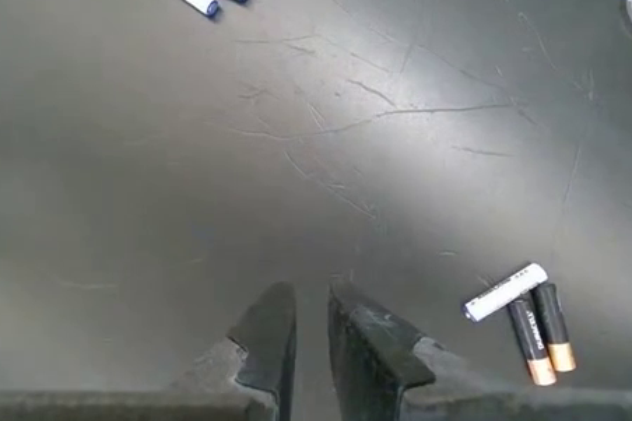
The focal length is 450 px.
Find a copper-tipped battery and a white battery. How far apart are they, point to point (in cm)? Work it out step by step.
Copper-tipped battery: at (548, 311), depth ≈ 23.2 cm
White battery: at (502, 294), depth ≈ 23.5 cm
Difference in the image plane ≈ 2.4 cm
Depth difference = 23.5 − 23.2 = 0.3 cm
Distance = √(difference in the image plane² + depth difference²) = √(2.4² + 0.3²) = 2.4 cm
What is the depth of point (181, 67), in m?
0.289
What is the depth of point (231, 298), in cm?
28.0
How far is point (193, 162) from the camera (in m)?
0.286
